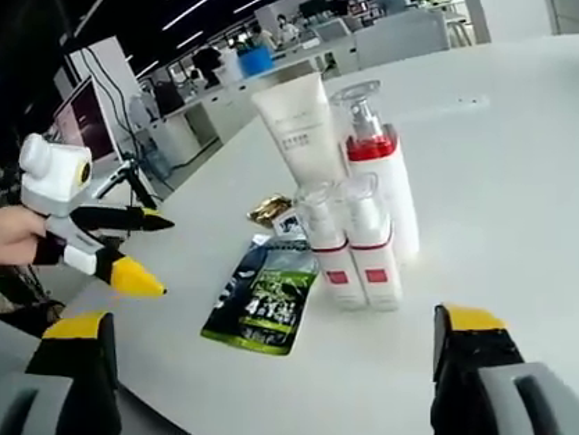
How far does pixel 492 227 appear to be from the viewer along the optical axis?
0.239 metres

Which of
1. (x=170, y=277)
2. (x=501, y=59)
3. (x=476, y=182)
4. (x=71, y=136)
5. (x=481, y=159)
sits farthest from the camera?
(x=71, y=136)

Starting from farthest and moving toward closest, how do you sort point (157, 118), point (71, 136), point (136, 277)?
point (157, 118) → point (71, 136) → point (136, 277)

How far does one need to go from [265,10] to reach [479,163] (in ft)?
18.337

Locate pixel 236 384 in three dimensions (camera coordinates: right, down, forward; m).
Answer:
(-0.043, 0.148, 0.224)

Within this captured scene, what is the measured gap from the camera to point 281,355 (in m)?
0.235

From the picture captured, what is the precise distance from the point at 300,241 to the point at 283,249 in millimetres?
22

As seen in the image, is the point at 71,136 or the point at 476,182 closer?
the point at 476,182

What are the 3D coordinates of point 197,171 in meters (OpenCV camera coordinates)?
(-0.253, -0.124, 0.771)

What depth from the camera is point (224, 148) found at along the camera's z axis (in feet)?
2.799

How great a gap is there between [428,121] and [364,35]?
857mm

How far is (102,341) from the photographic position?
0.258ft

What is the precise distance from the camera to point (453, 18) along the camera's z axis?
1749 millimetres

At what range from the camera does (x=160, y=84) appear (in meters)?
3.179

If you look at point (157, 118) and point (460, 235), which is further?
point (157, 118)

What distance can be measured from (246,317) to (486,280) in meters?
0.227

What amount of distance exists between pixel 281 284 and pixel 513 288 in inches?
8.84

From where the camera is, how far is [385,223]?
0.183 metres

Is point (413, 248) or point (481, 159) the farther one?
point (481, 159)

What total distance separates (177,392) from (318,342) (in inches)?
5.77

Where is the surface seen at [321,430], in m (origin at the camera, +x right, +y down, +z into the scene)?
(0.025, 0.153, 0.167)

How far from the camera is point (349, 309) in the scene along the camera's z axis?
0.803 ft

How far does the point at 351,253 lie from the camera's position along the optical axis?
0.201 m
